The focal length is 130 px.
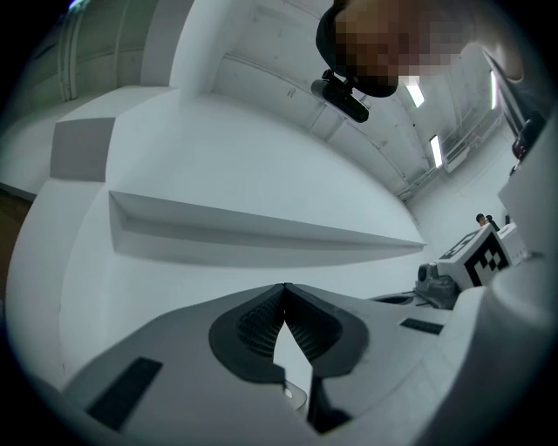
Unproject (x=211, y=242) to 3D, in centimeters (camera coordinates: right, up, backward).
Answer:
(-25.9, -7.9, -46.4)

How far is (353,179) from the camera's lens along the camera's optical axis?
1.226 meters

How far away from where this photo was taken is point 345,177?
3.673ft

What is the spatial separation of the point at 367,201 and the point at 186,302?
140.2cm

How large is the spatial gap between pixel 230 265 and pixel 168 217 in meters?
0.282

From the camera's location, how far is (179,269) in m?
0.364

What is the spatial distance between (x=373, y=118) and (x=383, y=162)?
37.66 inches

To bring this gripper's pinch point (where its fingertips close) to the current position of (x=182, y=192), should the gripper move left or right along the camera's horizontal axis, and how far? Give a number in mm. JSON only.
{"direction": "left", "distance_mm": 305}

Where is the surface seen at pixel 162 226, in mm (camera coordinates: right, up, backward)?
(-438, -19, -397)

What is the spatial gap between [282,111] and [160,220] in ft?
5.466

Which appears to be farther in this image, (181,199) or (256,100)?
(256,100)

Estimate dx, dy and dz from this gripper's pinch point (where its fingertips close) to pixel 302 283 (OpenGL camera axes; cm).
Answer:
(9.6, -22.3, -44.1)

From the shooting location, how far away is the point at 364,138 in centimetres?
160.6

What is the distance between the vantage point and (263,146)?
721 mm

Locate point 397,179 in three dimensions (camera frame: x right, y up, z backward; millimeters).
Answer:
(2709, 995, -2364)

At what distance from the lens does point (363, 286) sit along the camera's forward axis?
2.345ft

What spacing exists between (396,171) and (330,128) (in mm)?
1934

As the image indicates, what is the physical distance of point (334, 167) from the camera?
110.5cm

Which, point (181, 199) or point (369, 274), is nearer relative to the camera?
point (181, 199)

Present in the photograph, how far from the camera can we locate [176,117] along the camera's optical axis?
20.51 inches

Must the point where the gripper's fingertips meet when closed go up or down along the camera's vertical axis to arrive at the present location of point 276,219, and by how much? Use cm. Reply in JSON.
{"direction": "up", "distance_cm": 6.4}

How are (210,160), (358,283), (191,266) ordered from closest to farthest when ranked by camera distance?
(191,266) → (210,160) → (358,283)

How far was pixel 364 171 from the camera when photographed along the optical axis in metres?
1.849

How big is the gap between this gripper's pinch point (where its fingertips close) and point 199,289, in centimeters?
41.0

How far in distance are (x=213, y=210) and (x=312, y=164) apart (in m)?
0.788

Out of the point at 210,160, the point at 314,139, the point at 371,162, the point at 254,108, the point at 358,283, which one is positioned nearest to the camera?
the point at 210,160

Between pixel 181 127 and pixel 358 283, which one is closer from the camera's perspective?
pixel 181 127
